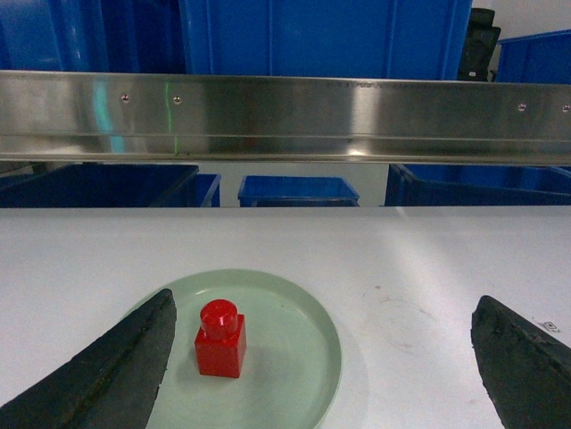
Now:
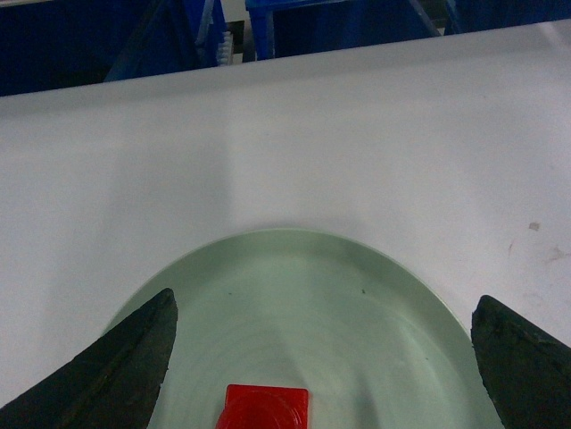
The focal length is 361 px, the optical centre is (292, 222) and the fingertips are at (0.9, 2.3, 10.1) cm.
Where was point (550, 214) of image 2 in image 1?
[386, 283]
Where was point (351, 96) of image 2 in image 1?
[291, 226]
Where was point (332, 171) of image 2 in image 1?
[274, 255]
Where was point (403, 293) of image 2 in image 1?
[304, 306]
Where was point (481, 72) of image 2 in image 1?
[362, 223]
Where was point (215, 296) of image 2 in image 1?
[199, 302]
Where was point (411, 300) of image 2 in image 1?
[308, 310]
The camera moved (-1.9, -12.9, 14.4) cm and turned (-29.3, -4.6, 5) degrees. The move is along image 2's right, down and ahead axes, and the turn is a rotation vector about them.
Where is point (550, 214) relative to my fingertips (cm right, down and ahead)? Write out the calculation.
In image 1: (386, 283)
Lens distortion: small
Corrected for the turn = (386, 283) rotated by (29.3, 4.6, -5) degrees = (421, 81)
Shift in y = 81 − 214 = -133 px
Pixels from centre = 81 − 222 = -141 px
Depth = (focal length × move down − pixels from centre × move ahead) ÷ shift = (361 × (-12.9) − (-141) × 14.4) ÷ (-133) = (-4656.9 − (-2030.4)) ÷ (-133) = -2626.5 ÷ (-133) = 19.7 cm
Right of the camera ≈ 14.2 cm
Down from the camera ≈ -0.5 cm
Offset = (right, down, depth) − fingertips = (14.2, -0.5, 19.7) − (0.9, 2.3, 10.1) = (13.3, -2.8, 9.6) cm
Between the fingers? no
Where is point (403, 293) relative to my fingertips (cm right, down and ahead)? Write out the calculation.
In image 1: (304, 306)
Lens distortion: small
Corrected for the turn = (304, 306) rotated by (29.3, 4.6, -5) degrees = (333, 114)
Shift in y = 114 − 293 = -179 px
Pixels from centre = 114 − 222 = -108 px
Depth = (focal length × move down − pixels from centre × move ahead) ÷ shift = (361 × (-12.9) − (-108) × 14.4) ÷ (-179) = (-4656.9 − (-1555.2)) ÷ (-179) = -3101.7 ÷ (-179) = 17.3 cm
Right of the camera = (x − centre x) × depth ÷ focal length = (403 − 292) × 17.3 ÷ 361 = 5.3 cm
Down from the camera = (y − centre y) × depth ÷ focal length = (293 − 222) × 17.3 ÷ 361 = 3.4 cm
Offset = (right, down, depth) − fingertips = (5.3, 3.4, 17.3) − (0.9, 2.3, 10.1) = (4.4, 1.1, 7.2) cm
Between the fingers? no
